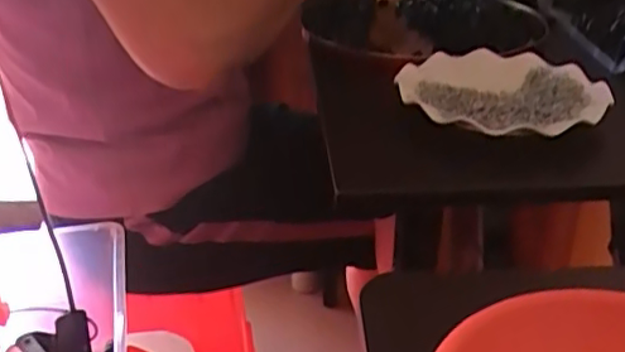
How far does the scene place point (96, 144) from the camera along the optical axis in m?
0.807

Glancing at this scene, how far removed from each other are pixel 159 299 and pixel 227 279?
3.54 inches

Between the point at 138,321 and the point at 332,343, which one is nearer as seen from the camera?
the point at 138,321

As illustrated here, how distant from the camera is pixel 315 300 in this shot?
65.77 inches

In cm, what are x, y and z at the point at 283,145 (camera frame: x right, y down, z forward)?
(-5.1, -5.3, 123.1)

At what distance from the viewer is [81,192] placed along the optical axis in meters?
0.850

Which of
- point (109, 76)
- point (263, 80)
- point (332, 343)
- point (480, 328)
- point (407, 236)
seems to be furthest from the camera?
point (332, 343)

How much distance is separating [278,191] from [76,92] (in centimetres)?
66.8

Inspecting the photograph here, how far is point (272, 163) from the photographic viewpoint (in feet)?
4.234

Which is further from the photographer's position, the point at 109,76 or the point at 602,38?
the point at 602,38

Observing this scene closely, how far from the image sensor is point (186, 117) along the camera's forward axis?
811mm

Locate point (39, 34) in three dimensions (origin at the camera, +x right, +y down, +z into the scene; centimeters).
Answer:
(-25.0, -12.9, 64.4)

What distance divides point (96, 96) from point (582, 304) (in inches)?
22.49

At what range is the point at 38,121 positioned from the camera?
0.804 meters

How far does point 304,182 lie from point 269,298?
399mm

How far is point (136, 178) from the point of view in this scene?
2.858 feet

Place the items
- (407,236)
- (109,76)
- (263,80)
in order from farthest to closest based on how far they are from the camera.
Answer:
(263,80)
(109,76)
(407,236)

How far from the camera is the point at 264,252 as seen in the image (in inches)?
36.09

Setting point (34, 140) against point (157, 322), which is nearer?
point (34, 140)

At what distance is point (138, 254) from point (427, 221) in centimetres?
40.5

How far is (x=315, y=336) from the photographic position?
1681mm

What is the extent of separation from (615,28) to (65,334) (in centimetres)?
70.2

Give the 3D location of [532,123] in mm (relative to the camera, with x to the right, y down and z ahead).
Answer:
(185, -45, 595)
